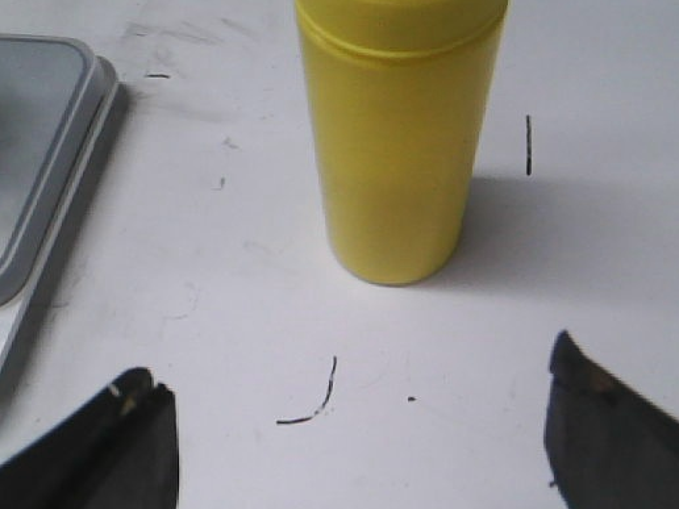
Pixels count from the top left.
### Looking at the wrist feed, should the fingers be moved up or down to point at the scale @ column 33, row 105?
Up.

### The scale @ column 33, row 105: how far in front of the fingers, along the direction the hand points, in metres? A rough figure will do.
About 0.22 m.

### What's the horizontal offset of the scale @ column 33, row 105 from the tool tip in this view, in metres? A rough figure will do.
Left by 0.15 m.

